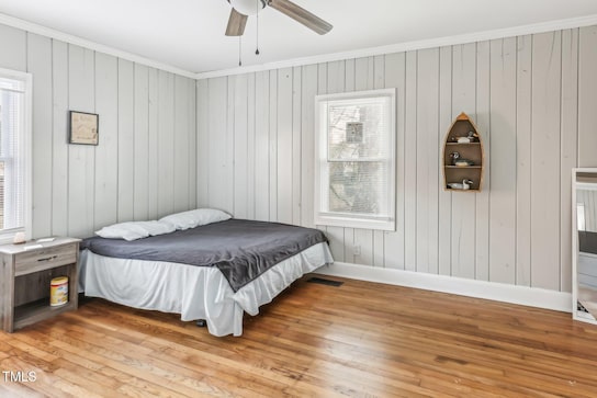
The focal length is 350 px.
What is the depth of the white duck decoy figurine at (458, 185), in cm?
333.5
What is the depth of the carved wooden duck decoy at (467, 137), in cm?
328.4
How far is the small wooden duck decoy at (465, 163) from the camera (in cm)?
335.4
